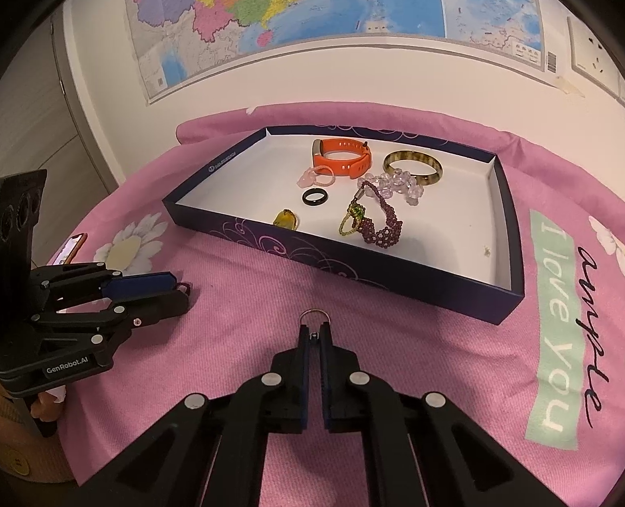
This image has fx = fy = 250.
Who's closer to the camera, the surface at (x=131, y=198) or the surface at (x=370, y=409)?
The surface at (x=370, y=409).
If you measured straight from the surface at (x=370, y=409) to the surface at (x=189, y=180) with a ruler, what would you get? Give it in inches. No need to be exact.
Approx. 10 inches.
Looking at this photo, what's the depth of the surface at (x=189, y=180)? Give it in inches. No need to be exact.
Approx. 9 inches.
Quick one: depth of the surface at (x=402, y=92)? Give it in inches. No need to be exact.
Approx. 11 inches.
Guess how far the surface at (x=434, y=373) is from the lens. Give it in inches. No need to be exact.
Approx. 4 inches.
From where the camera sits, does the surface at (x=294, y=161) lie nearer than the surface at (x=445, y=301)? True or false?
False.
How far is it from the surface at (x=445, y=301) over to the surface at (x=294, y=161)? Give it in inches. No need to be exact.
Approx. 9 inches.
